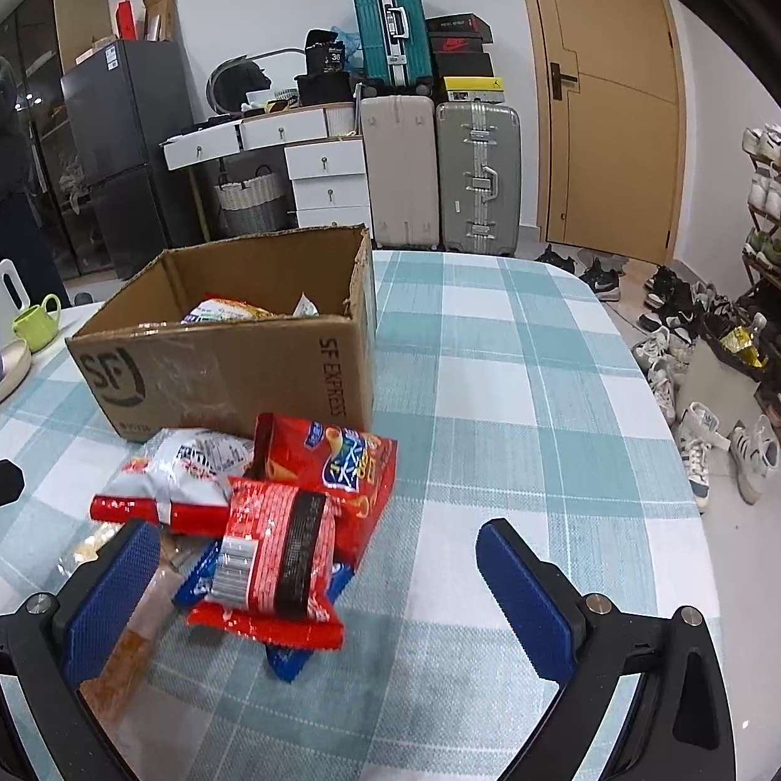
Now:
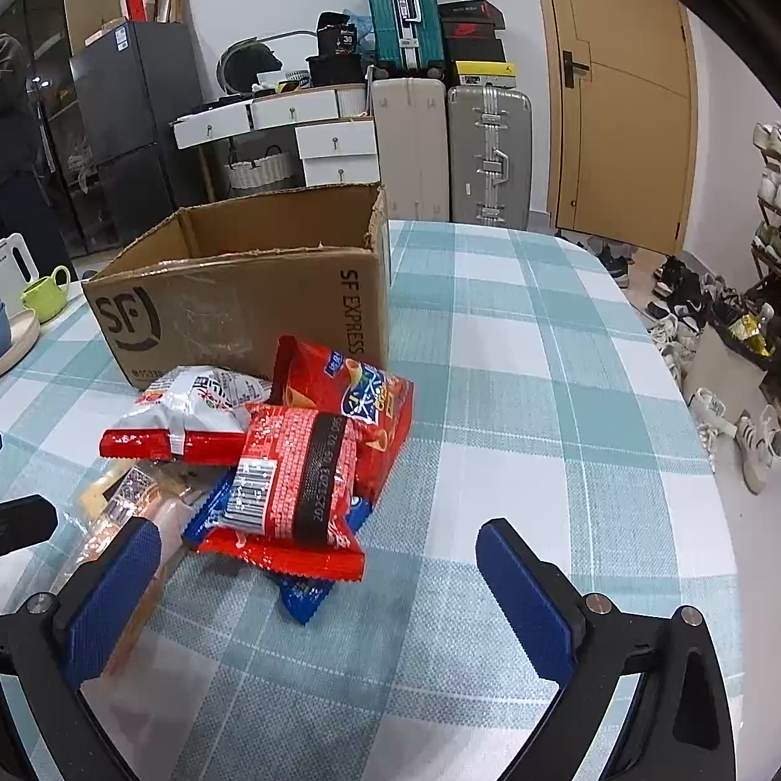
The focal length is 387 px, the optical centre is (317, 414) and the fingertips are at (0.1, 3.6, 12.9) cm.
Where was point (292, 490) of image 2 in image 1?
[273, 571]
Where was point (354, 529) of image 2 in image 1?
[336, 597]
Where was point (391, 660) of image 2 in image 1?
[372, 715]
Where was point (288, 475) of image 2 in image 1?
[268, 556]
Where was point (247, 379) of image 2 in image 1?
[230, 443]
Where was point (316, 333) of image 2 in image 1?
[297, 396]
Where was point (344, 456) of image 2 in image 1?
[322, 536]
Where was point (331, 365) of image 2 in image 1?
[311, 438]
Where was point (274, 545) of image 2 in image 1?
[257, 618]
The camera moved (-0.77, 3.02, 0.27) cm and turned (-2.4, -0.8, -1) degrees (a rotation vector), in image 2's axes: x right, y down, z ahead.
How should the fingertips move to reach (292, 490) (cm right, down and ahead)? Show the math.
In image 1: (273, 571)
Lens distortion: too large to triangulate
Depth: about 15.9 cm
Right of the camera = (x - centre x) * depth / focal length = (292 - 317) * 15.9 / 387 = -1.0 cm
Down from the camera = (y - centre y) * depth / focal length = (490 - 414) * 15.9 / 387 = 3.1 cm
Offset = (right, down, depth) - fingertips = (-1.0, 3.1, 15.9) - (0.1, 3.6, 12.9) = (-1.1, -0.5, 3.0) cm
Would closing now pinch that exact spot? no
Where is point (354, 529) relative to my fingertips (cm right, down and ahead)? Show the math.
In image 1: (336, 597)
Lens distortion: too large to triangulate
Depth: about 20.3 cm
Right of the camera: about 2.0 cm
Down from the camera: about 6.3 cm
Offset = (right, down, depth) - fingertips = (2.0, 6.3, 20.3) - (0.1, 3.6, 12.9) = (1.9, 2.7, 7.4) cm
Would closing now pinch that exact spot? no
